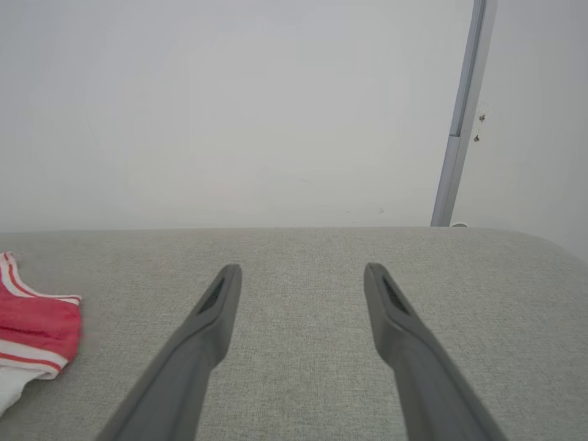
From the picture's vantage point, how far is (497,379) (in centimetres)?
20.7

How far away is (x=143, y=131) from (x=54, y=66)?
0.532ft

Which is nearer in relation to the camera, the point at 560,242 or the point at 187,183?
the point at 187,183

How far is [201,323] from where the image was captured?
0.084 meters

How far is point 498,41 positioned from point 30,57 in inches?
30.42

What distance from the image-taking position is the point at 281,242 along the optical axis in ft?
1.260

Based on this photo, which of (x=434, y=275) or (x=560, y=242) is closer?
(x=434, y=275)

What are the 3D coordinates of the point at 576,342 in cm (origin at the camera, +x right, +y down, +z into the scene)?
(22.4, 9.7, 23.4)

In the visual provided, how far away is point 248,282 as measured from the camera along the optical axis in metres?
0.305

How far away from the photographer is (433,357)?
6.8 cm

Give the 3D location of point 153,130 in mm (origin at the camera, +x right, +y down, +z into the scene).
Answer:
(-241, -154, 523)

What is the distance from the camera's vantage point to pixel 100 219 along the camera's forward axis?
59.7 cm

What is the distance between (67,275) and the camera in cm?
33.0

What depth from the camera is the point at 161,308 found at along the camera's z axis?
275 millimetres

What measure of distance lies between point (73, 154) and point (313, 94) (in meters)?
0.437

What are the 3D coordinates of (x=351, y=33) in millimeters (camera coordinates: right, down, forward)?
(89, -287, 464)

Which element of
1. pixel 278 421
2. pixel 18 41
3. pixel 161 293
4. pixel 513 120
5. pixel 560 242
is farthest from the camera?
pixel 560 242

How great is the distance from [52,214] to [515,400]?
74.7cm

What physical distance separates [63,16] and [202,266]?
17.76 inches

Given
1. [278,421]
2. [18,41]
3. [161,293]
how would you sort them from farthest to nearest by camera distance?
[18,41], [161,293], [278,421]

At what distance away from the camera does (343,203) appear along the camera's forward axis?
0.583 meters

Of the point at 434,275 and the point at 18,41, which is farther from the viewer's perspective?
the point at 18,41

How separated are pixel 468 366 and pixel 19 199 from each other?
30.11 inches
